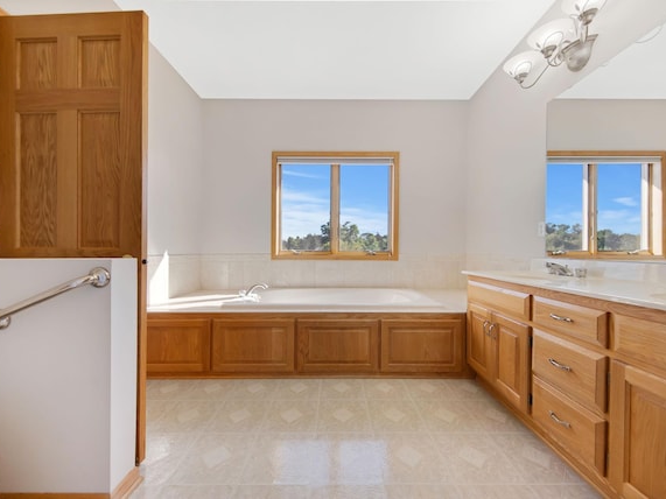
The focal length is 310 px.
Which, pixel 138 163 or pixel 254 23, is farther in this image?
pixel 254 23

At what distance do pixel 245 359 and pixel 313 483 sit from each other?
3.81 feet

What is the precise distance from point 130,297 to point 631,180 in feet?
7.86

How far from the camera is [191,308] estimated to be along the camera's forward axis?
2341 mm

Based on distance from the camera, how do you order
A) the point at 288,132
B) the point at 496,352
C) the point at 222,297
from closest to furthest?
the point at 496,352 < the point at 222,297 < the point at 288,132

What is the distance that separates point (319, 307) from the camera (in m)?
2.37

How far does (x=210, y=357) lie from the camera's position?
2320 mm

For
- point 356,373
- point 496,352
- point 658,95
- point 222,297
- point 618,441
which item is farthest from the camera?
point 222,297

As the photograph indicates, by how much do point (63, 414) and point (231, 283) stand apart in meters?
2.15

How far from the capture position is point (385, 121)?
128 inches

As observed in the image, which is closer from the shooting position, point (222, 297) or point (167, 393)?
point (167, 393)

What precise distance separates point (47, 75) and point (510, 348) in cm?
259

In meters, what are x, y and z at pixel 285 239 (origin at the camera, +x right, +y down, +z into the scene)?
(-0.52, -0.11, 3.37)

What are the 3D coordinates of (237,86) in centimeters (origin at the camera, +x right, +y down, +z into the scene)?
(-93, -158, 301)

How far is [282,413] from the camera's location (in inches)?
73.6

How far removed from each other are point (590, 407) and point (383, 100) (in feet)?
9.92

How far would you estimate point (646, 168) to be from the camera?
1.47 metres

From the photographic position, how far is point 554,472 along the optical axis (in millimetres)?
1382

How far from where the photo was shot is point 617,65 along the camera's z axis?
1600mm

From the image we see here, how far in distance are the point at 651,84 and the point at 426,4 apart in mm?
1314

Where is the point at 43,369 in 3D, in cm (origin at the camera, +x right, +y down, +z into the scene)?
(-106, 44, 115)

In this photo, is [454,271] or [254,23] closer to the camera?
[254,23]

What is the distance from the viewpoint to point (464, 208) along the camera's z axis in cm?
328
